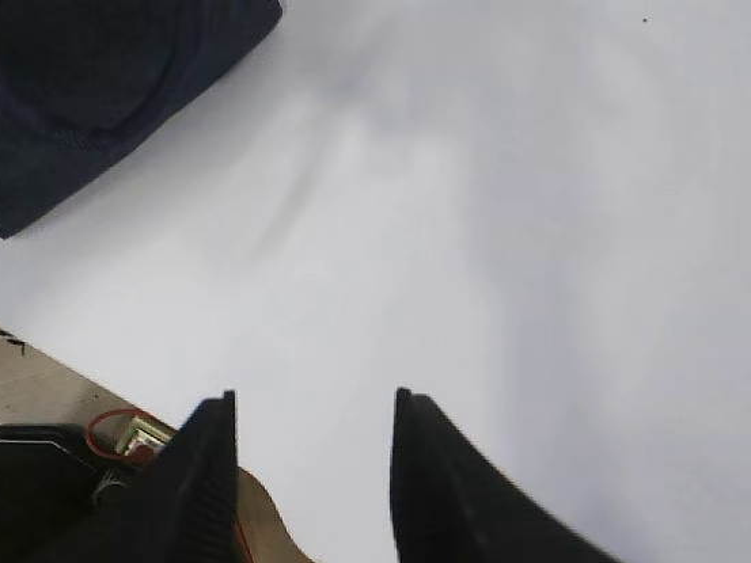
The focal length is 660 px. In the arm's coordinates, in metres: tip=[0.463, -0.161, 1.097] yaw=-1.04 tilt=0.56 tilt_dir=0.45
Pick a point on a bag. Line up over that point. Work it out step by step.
Bag: at (15, 101)
Spot straight below the gripper: (279, 404)
Gap right in the picture ≈ -0.111 m
Gap up in the picture ≈ 0.128 m
Picture right, in the arm's axes = (cos(yaw), sin(yaw)) = (cos(-1.04), sin(-1.04)) = (0.506, -0.862)
Picture up, in the arm's axes = (-sin(yaw), cos(yaw)) = (0.862, 0.506)
Move = gap right × picture right + gap up × picture up = -0.111 × (0.506, -0.862) + 0.128 × (0.862, 0.506) = (0.054, 0.160) m
Target = tip + move = (0.463, -0.161) + (0.054, 0.160) = (0.517, -0.001) m
Length of the move = √(0.054² + 0.160²) = 0.169 m
Lined up before moving (within 0.02 m)? 0.169 ≥ 0.02, so no
